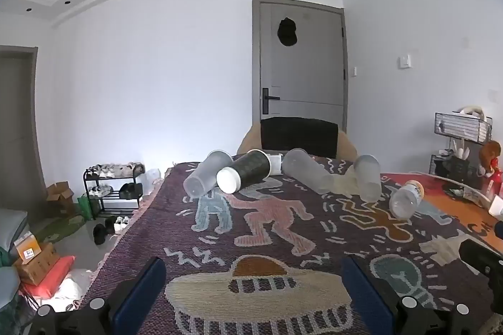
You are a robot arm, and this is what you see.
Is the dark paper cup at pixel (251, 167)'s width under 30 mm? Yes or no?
No.
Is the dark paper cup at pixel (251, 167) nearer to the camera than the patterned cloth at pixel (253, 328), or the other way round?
The patterned cloth.
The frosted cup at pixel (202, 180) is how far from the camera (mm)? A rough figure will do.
478 mm.
